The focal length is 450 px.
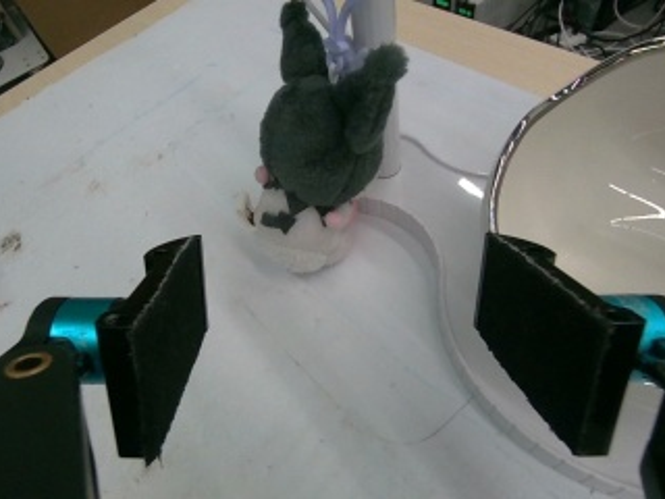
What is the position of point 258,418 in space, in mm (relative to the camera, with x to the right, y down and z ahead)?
(-36, 82, 217)

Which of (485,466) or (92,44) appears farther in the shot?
(92,44)

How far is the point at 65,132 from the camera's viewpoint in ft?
1.246

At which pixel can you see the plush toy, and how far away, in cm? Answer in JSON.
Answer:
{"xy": [321, 146], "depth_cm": 19.7}

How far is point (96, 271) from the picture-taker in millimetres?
285

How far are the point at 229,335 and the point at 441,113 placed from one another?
204 mm

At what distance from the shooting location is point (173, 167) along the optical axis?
33.1cm

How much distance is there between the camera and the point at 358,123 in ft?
0.608

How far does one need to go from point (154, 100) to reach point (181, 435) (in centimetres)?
29.0

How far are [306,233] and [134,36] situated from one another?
1.302 ft

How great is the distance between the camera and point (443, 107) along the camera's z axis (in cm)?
31.8

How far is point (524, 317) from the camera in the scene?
95mm

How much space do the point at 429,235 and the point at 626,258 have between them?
0.091 metres

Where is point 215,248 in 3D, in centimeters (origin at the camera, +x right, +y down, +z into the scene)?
(-7.5, -0.1, 28.1)

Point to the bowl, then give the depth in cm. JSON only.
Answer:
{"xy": [624, 177], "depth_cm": 20.9}

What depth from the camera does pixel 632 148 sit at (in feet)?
0.658

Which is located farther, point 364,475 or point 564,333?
point 364,475

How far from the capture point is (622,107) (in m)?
0.189
